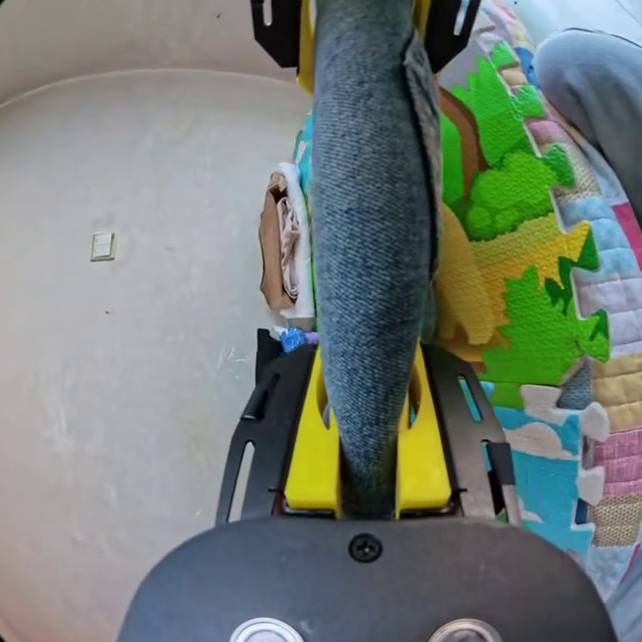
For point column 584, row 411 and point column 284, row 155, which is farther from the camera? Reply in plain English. Seen from the camera, of point column 584, row 411 and point column 284, row 155 the further one is point column 284, row 155.
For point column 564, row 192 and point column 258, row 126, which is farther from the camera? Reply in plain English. Seen from the camera, of point column 564, row 192 and point column 258, row 126 the further one is point column 258, row 126.
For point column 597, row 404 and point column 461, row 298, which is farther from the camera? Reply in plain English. Seen from the camera, of point column 597, row 404 and point column 461, row 298 the further one is point column 461, row 298.
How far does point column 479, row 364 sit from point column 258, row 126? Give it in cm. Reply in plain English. The direct distance between point column 258, row 126 and point column 479, row 364 works out to 174.6 cm.
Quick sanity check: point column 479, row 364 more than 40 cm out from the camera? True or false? false
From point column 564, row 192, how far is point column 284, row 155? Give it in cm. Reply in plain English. The straight-line distance between point column 564, row 192 and point column 284, row 155 is 157.3 cm.
